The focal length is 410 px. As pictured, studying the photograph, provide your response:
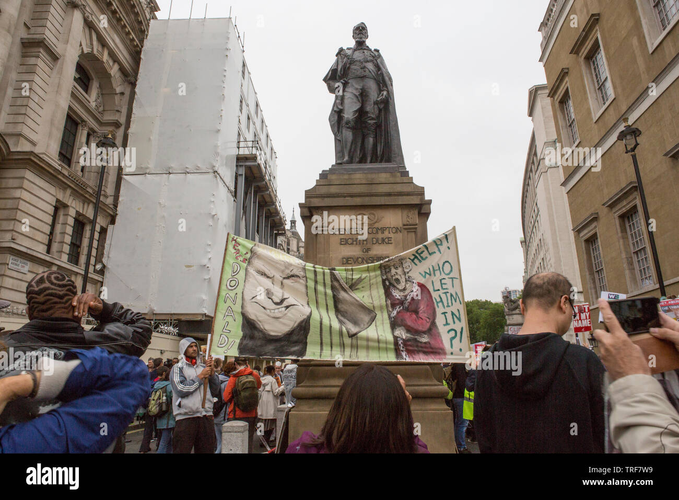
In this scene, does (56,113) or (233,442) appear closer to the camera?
(233,442)

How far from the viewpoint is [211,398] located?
648 centimetres

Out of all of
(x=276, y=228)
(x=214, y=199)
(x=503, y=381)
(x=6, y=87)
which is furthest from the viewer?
(x=276, y=228)

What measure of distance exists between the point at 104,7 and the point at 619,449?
3261 centimetres

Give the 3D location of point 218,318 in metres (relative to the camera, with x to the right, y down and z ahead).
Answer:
(-1.44, 0.81, 4.95)

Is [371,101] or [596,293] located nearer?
[371,101]

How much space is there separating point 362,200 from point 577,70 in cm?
1901

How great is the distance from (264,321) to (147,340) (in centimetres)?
245

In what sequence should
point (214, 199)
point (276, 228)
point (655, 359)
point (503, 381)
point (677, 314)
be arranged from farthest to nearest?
point (276, 228)
point (214, 199)
point (677, 314)
point (503, 381)
point (655, 359)

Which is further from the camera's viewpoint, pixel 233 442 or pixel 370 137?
pixel 370 137

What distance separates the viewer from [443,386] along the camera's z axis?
569cm

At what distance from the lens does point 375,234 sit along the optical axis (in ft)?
23.9

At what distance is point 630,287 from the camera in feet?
53.8

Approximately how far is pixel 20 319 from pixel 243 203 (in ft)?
68.4

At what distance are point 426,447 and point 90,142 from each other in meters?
30.3

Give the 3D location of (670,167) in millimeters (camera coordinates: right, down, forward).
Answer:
(10938, -2719, 13680)

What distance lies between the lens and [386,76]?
8914 mm

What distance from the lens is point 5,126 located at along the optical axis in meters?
19.8

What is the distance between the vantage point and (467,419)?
30.6 ft

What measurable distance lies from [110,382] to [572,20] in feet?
83.7

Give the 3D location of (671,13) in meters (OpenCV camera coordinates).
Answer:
(11.47, -8.14, 14.28)

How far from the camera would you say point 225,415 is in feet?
28.3

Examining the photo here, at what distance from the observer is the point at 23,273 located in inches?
747
